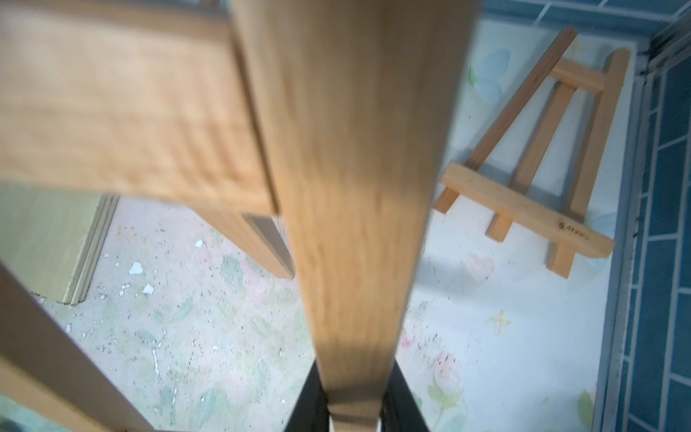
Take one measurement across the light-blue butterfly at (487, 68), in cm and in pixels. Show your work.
Physical span: about 6.7 cm
Endpoints: (482, 97), (491, 53)
Span in the image = sqrt((491 - 482)^2 + (97 - 53)^2) = 45 px
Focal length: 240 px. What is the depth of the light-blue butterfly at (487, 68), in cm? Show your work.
Distance = focal length * physical span / span in the image = 240 * 6.7 / 45 = 35.7 cm
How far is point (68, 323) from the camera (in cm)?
35.8
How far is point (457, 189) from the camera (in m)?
0.307
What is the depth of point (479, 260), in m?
0.323
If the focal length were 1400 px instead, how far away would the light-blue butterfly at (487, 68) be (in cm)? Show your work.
Distance = focal length * physical span / span in the image = 1400 * 6.7 / 45 = 208.4 cm
